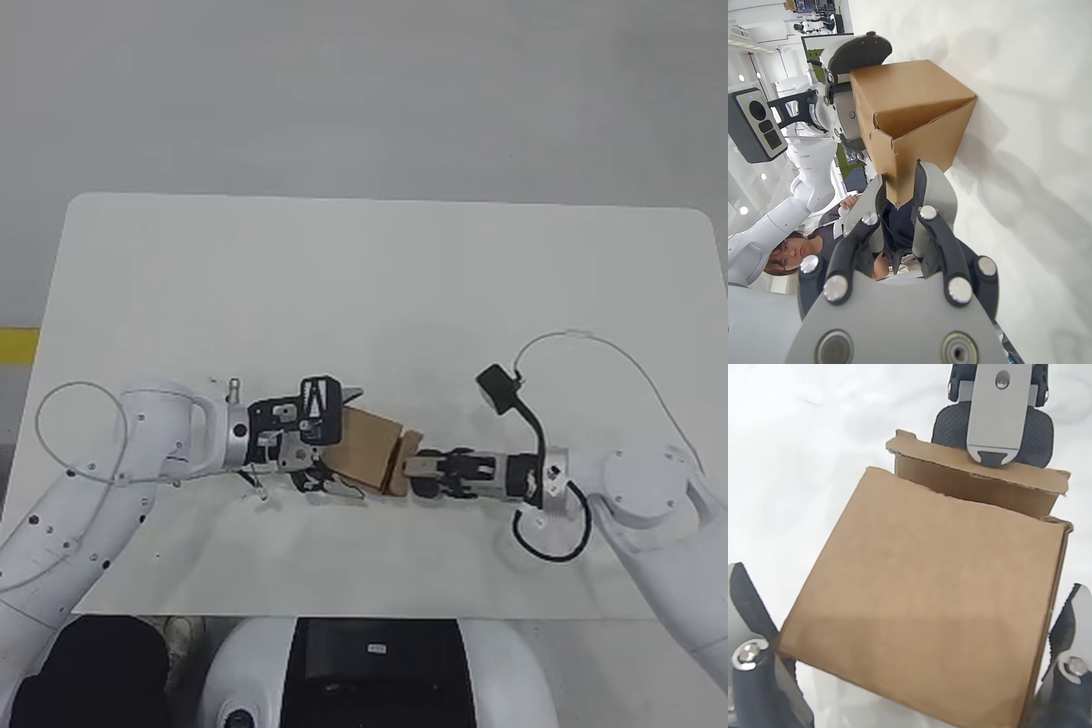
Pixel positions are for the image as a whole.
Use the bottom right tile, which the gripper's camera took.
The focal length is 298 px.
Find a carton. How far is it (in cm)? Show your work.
Pixel: (922, 606)
Endpoints: (812, 567), (1045, 635)
Apparent size = √((1045 - 812)² + (635 - 567)²) = 243 px
Real size ≈ 8.4 cm
Distance from the camera = focal length · real size / apparent size = 298 · 8.4 / 243 = 10.3 cm
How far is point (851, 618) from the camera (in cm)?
9.8
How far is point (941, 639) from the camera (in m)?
0.095
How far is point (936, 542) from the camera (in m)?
0.110
